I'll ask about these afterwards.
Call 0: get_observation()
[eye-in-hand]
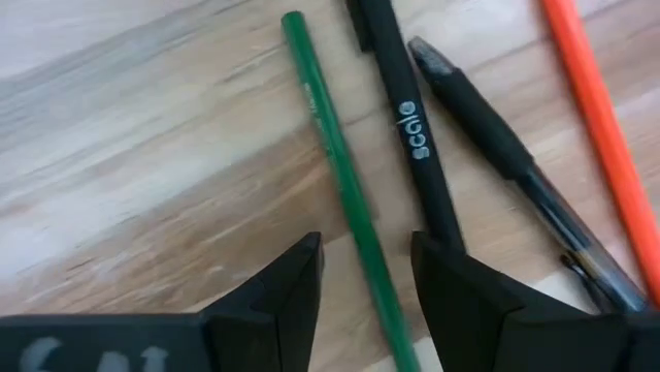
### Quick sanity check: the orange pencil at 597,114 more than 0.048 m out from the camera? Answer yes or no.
Yes

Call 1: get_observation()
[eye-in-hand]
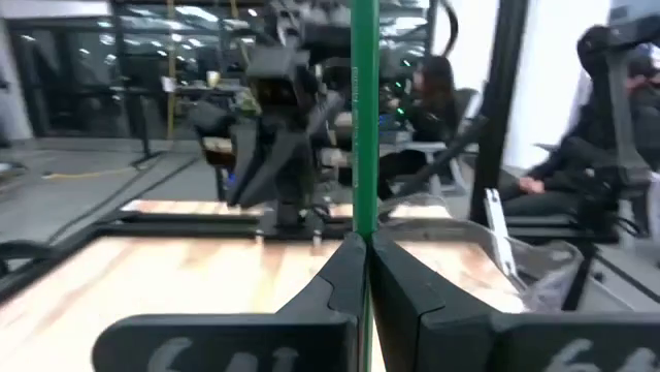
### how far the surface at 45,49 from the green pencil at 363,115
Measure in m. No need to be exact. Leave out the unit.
5.64

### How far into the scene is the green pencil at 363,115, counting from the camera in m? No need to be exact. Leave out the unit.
0.09

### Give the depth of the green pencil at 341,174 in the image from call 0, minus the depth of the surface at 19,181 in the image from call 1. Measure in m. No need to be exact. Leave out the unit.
-3.28

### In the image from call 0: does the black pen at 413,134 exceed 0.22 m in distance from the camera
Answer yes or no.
No

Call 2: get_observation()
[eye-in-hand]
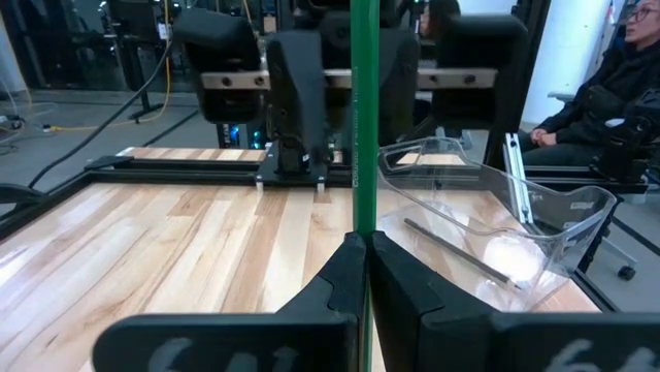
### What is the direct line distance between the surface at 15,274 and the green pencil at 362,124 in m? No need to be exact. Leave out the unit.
0.49

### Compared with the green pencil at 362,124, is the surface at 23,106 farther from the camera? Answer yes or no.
Yes

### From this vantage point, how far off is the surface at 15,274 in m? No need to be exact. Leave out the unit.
0.38

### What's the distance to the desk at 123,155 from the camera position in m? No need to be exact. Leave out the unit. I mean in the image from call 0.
0.11

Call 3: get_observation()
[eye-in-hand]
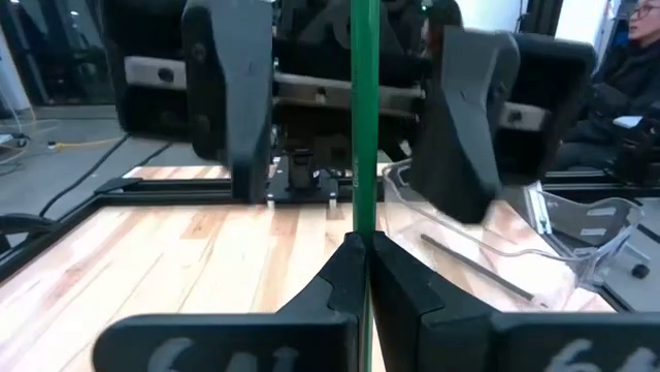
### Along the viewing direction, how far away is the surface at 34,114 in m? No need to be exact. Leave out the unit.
4.08

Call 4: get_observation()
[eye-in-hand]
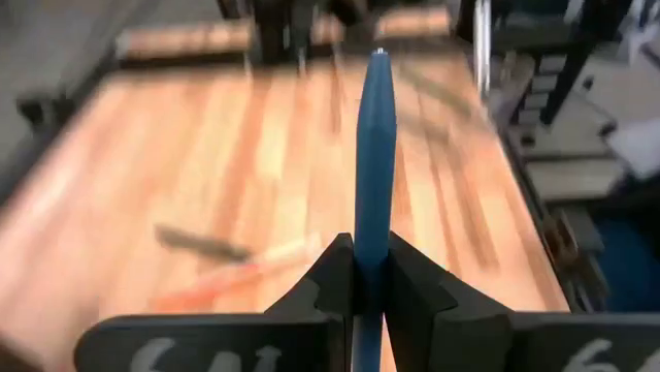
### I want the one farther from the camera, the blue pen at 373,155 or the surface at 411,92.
surface at 411,92

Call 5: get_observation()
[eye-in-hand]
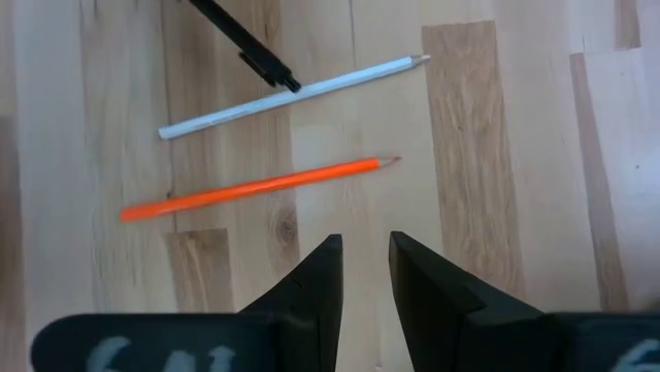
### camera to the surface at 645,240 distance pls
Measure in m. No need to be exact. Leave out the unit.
0.20

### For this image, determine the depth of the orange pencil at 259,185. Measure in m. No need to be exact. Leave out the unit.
0.21

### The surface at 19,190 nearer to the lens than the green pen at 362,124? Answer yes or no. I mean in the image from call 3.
No

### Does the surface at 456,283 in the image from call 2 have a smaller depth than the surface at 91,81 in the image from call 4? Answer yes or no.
Yes

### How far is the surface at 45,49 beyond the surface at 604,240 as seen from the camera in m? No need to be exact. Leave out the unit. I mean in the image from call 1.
3.46

